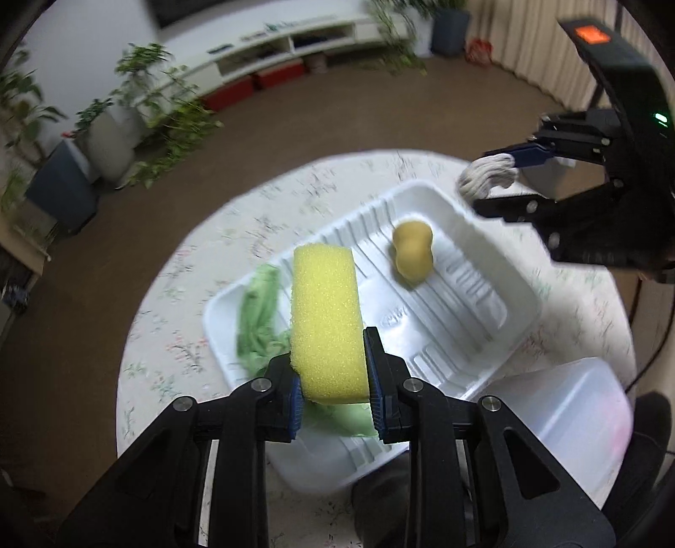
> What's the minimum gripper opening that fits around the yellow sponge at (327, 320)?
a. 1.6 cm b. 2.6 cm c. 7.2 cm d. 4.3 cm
b.
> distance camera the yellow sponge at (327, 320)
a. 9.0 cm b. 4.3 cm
a.
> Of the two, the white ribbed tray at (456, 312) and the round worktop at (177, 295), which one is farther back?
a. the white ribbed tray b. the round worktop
b.
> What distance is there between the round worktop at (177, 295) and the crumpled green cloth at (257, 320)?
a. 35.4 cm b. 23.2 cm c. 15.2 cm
c.
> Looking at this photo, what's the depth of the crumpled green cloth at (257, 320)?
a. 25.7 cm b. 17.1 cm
b.
